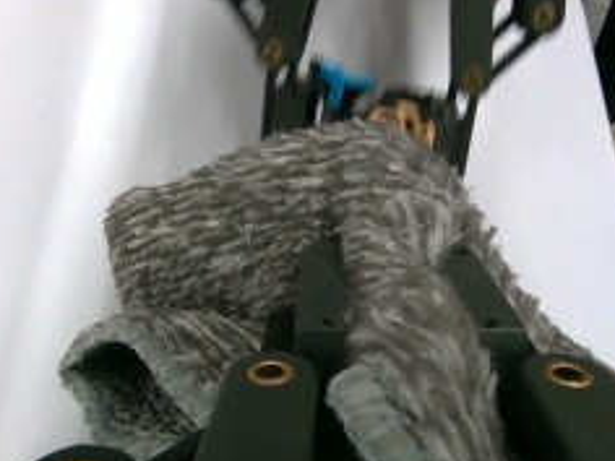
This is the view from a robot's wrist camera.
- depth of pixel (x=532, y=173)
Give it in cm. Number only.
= 21.0
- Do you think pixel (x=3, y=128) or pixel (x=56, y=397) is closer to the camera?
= pixel (x=56, y=397)
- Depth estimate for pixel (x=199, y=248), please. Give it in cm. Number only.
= 9.8
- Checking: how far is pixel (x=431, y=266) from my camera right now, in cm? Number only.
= 8.3
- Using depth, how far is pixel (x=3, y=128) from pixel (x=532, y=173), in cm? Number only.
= 19.4
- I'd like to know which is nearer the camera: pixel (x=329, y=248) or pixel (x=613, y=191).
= pixel (x=329, y=248)
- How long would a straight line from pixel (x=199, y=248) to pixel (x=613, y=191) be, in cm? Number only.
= 17.5
